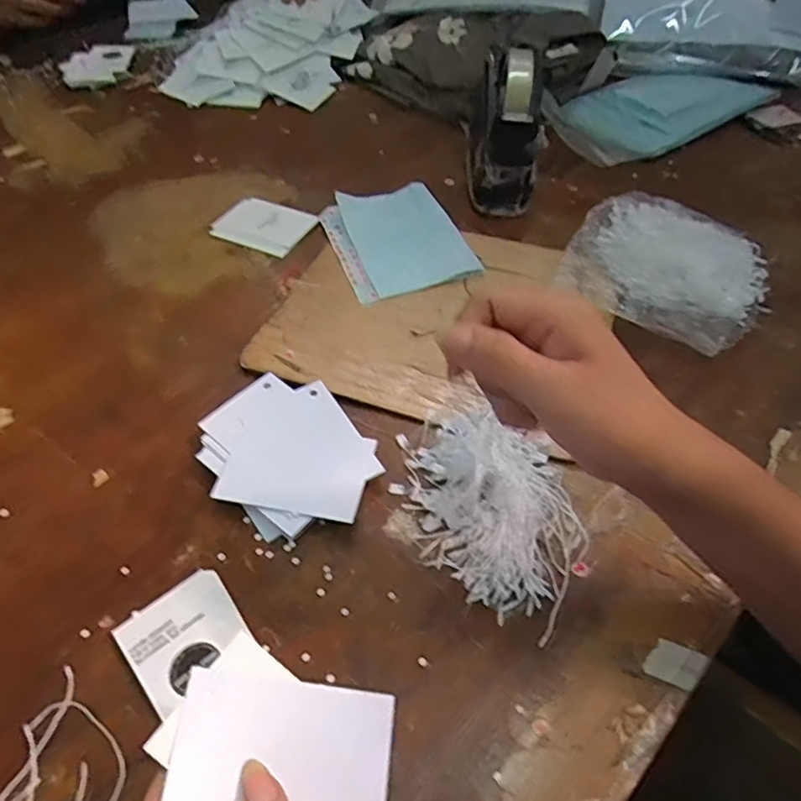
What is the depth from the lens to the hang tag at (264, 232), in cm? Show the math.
Opposite edges: (209, 233), (319, 220)
True span parallel to the image plane ≈ 11.6 cm
Span in pixels = √((319 - 209)² + (233 - 220)²) = 111 px
Focal length ≈ 600 px
Depth = focal length × true span / span in pixels = 600 × 11.6 / 111 = 62.7 cm
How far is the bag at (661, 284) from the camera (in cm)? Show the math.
Opposite edges: (579, 228), (763, 312)
True span parallel to the image plane ≈ 18.6 cm
Span in pixels = √((763 - 579)² + (312 - 228)²) = 202 px
Depth = focal length × true span / span in pixels = 600 × 18.6 / 202 = 55.2 cm
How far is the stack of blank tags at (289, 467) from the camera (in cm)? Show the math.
Opposite edges: (235, 394), (353, 523)
True span parallel to the image plane ≈ 12.8 cm
Span in pixels = √((353 - 235)² + (523 - 394)²) = 175 px
Depth = focal length × true span / span in pixels = 600 × 12.8 / 175 = 43.9 cm
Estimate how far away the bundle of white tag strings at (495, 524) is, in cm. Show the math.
Opposite edges: (401, 437), (569, 583)
True span parallel to the image plane ≈ 15.1 cm
Span in pixels = √((569 - 401)² + (583 - 437)²) = 223 px
Depth = focal length × true span / span in pixels = 600 × 15.1 / 223 = 40.6 cm
